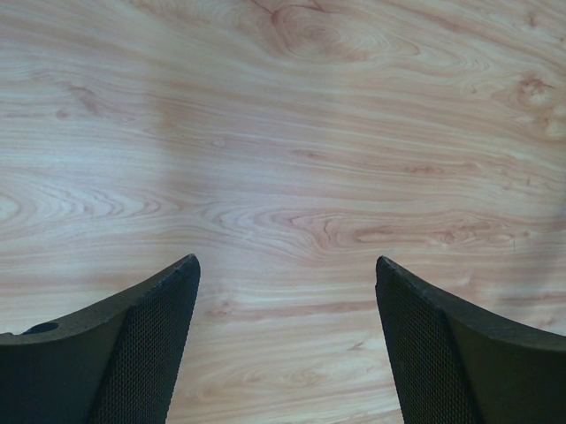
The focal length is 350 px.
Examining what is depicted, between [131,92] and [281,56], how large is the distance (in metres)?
0.12

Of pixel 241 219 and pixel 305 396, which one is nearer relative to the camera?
pixel 241 219

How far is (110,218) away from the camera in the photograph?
0.942 ft

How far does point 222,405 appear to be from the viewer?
403 millimetres

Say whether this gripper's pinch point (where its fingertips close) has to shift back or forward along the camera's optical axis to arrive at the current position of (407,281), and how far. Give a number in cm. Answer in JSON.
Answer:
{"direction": "back", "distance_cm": 4.1}

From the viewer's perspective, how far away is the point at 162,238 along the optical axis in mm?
309

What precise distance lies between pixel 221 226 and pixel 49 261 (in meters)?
0.14

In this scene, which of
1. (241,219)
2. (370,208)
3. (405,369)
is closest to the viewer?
(405,369)

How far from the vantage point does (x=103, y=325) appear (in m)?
0.07

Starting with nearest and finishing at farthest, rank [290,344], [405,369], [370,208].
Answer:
[405,369]
[370,208]
[290,344]

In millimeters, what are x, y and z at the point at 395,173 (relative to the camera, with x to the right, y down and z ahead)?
(115, -44, 373)

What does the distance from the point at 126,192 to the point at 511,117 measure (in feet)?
1.40

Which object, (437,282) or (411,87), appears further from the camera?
(437,282)

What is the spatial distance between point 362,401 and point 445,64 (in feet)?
1.48

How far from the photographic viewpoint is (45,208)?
0.27 m

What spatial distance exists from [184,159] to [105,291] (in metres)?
0.14

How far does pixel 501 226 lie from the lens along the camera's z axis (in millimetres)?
466

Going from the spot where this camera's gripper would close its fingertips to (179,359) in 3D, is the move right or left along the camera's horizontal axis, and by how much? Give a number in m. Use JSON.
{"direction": "left", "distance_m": 0.037}

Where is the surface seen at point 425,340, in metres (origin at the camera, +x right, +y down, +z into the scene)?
(0.036, 0.033, 0.091)

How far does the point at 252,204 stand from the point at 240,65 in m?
0.12

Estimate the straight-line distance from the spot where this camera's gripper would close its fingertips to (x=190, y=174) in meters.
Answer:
0.18

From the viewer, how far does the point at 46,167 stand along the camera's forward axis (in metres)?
0.26

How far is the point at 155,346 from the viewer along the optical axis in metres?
0.10

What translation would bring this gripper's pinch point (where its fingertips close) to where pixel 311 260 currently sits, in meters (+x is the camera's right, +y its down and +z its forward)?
(0.026, 0.029, 0.225)

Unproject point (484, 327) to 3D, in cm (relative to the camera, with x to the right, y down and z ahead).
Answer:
(4.1, 2.4, 7.2)

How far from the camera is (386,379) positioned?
1.624 feet

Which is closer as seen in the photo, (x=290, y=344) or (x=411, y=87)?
(x=411, y=87)
